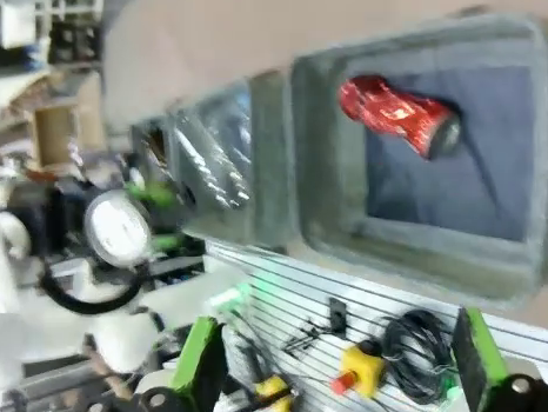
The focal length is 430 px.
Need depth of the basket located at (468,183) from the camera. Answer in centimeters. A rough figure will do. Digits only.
40
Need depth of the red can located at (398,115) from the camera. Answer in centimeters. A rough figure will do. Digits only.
40
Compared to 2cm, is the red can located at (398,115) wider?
Yes.
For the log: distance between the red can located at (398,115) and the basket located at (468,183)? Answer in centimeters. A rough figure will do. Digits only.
9
